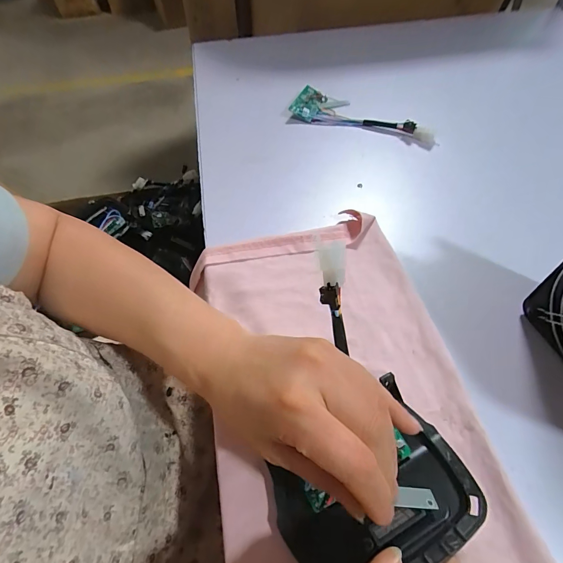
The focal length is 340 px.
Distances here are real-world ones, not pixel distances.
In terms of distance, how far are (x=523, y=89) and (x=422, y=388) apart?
27.39 inches

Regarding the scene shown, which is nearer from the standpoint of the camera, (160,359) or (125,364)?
(160,359)

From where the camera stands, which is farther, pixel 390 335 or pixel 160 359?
pixel 390 335

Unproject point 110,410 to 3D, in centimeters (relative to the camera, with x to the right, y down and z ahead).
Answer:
(-11.6, 8.8, 22.9)

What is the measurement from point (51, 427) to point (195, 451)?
0.159 meters

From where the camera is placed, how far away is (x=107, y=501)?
0.227m

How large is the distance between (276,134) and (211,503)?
737 millimetres

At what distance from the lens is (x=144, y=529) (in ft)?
0.822

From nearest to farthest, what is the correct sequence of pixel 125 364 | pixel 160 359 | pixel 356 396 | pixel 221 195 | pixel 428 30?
1. pixel 356 396
2. pixel 160 359
3. pixel 125 364
4. pixel 428 30
5. pixel 221 195

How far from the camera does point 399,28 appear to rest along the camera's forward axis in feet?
2.201

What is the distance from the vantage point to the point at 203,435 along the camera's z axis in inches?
13.55

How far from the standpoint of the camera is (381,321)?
314mm

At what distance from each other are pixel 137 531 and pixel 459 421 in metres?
0.253

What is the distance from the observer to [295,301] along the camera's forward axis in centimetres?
33.0

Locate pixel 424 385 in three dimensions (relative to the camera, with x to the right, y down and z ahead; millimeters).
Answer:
(118, 86, 278)

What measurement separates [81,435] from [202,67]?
766 mm

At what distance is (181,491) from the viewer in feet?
0.951

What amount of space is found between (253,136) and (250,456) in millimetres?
768

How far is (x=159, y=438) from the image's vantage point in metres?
0.288

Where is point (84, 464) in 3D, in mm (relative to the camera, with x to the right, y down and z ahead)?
(-127, 118, 216)

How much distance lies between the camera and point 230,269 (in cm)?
35.6

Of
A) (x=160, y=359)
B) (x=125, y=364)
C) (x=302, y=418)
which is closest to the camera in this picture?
(x=302, y=418)

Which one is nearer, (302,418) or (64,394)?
(302,418)
